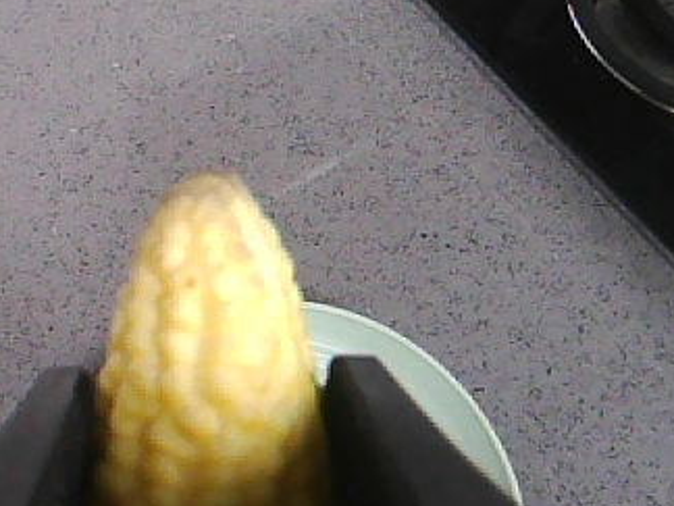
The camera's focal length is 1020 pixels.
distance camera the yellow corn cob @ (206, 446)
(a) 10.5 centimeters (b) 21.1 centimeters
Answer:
(a) 10.5 centimeters
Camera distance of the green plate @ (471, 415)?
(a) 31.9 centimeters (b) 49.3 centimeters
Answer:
(b) 49.3 centimeters
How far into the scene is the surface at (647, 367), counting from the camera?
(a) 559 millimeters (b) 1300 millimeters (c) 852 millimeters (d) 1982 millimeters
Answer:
(a) 559 millimeters
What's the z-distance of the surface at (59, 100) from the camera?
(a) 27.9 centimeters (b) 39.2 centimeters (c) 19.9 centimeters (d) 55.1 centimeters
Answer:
(d) 55.1 centimeters
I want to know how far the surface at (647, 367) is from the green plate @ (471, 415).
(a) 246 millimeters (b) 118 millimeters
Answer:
(b) 118 millimeters
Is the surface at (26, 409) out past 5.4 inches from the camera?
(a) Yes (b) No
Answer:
(b) No
